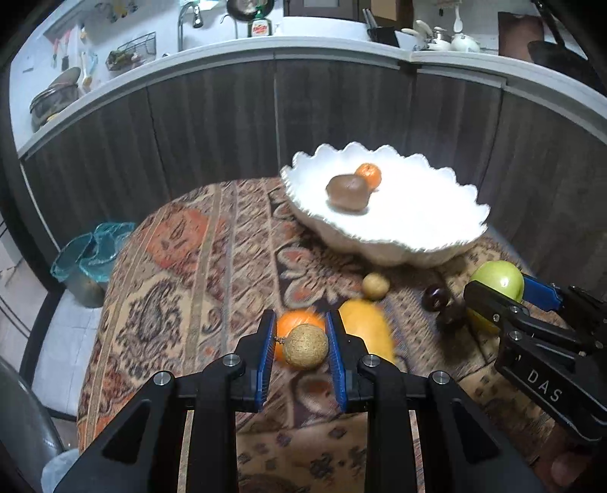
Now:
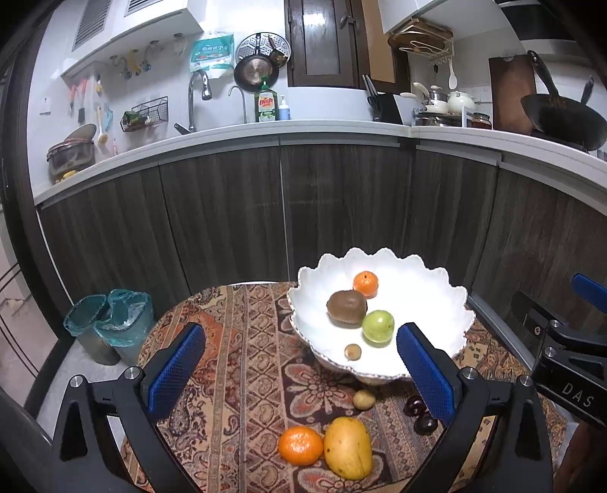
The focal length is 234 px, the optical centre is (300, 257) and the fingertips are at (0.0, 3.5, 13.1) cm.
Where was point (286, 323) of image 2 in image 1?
[279, 210]
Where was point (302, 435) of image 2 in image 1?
[304, 320]
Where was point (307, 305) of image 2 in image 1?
[303, 188]
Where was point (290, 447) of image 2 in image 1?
[290, 335]
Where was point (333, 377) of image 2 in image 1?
[336, 262]
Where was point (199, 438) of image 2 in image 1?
[172, 341]
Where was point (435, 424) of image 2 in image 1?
[461, 321]
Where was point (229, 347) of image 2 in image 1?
[214, 236]
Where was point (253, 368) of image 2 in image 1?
[241, 254]
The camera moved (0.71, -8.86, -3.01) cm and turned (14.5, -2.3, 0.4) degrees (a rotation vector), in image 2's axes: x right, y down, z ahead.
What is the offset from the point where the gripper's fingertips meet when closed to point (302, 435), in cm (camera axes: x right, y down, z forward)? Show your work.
Same point in image 1: (304, 320)
Lens distortion: too large to triangulate
Depth by eye: about 18.1 cm
Right of the camera: about 0.2 cm
Down from the camera: about 17.5 cm
Offset = (right, down, depth) - fingertips = (0.2, 17.5, 18.1) - (0.0, 3.5, 13.1) = (0.2, 14.0, 5.0) cm
Between the fingers? no
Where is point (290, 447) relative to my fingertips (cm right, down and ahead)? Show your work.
Same point in image 1: (290, 335)
Lens distortion: too large to triangulate
Depth by eye: about 17.0 cm
Right of the camera: about -1.0 cm
Down from the camera: about 18.3 cm
Offset = (right, down, depth) - fingertips = (-1.0, 18.3, 17.0) - (0.0, 3.5, 13.1) = (-1.0, 14.8, 3.9) cm
Between the fingers? no
